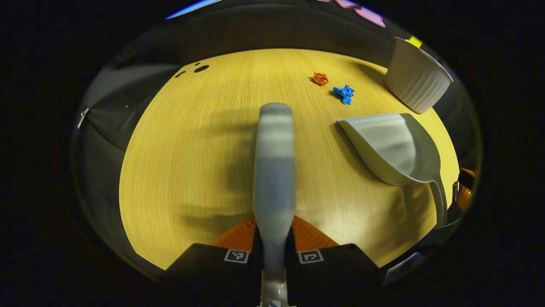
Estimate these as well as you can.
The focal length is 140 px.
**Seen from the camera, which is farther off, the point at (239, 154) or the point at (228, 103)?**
point at (228, 103)

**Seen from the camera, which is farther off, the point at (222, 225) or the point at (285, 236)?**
point at (222, 225)

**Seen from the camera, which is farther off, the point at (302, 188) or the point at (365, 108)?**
point at (365, 108)

